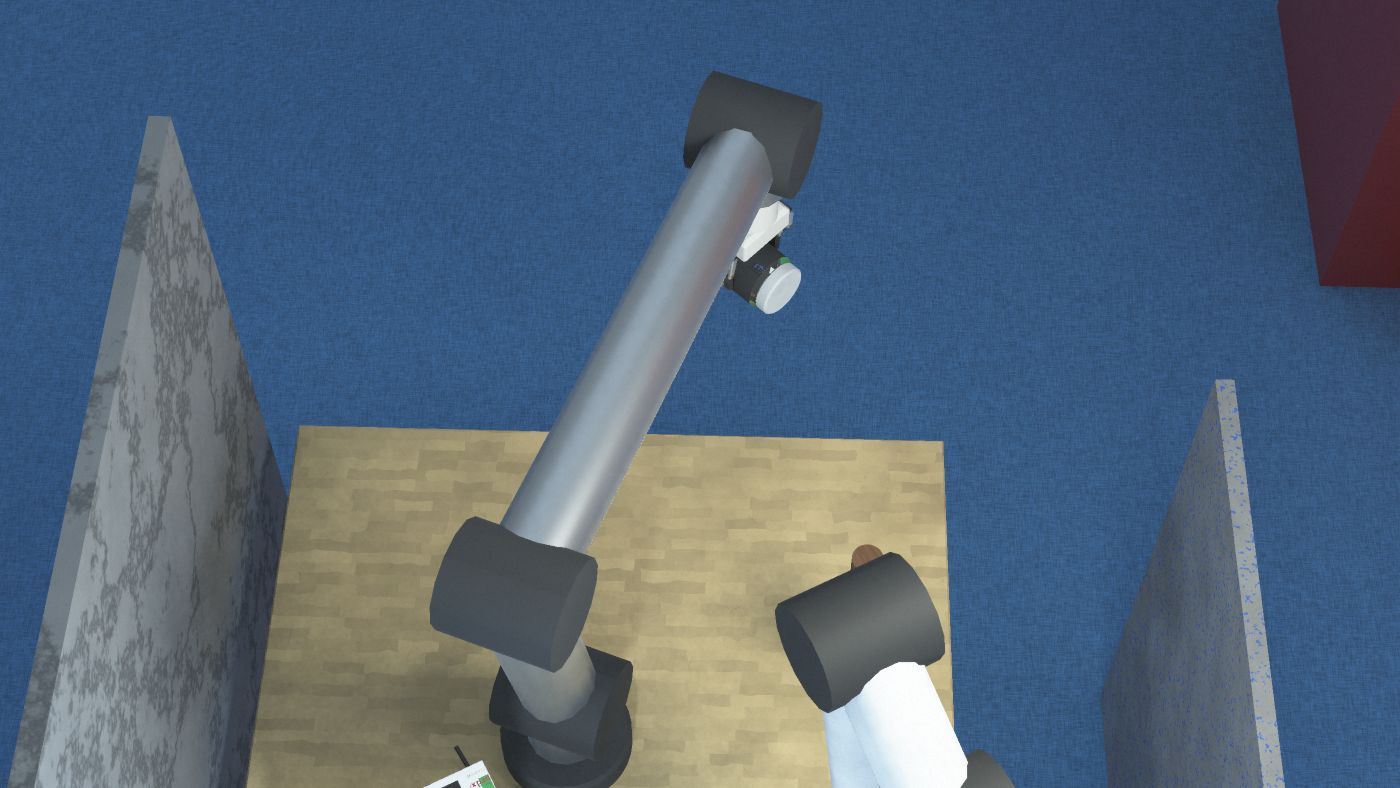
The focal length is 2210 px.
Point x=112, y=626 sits 1.8 m from the camera.
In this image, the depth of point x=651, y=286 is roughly 2.0 m.
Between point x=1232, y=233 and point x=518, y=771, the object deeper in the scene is point x=1232, y=233.
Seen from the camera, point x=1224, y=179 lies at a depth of 3.4 m.
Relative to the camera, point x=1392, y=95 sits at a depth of 3.0 m.
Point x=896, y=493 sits 2.4 m from the camera.
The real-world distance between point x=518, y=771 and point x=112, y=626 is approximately 0.5 m.
